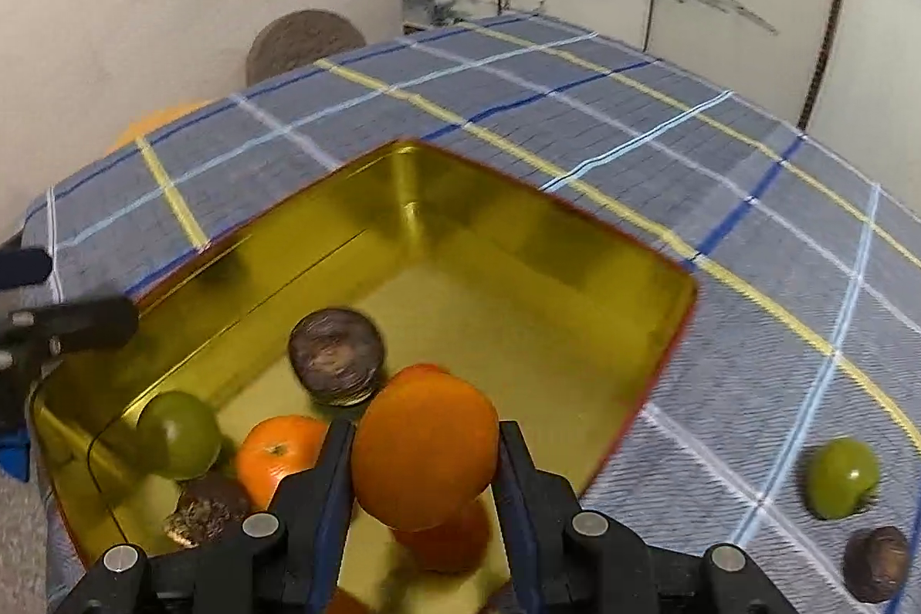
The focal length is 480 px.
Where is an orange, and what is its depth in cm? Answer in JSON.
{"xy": [424, 459], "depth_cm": 9.8}
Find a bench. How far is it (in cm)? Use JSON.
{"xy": [773, 283], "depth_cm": 23.1}
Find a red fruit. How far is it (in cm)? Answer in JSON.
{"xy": [449, 536], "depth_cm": 13.6}
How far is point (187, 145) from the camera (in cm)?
37.0
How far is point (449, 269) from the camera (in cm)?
24.6
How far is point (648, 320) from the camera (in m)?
0.206
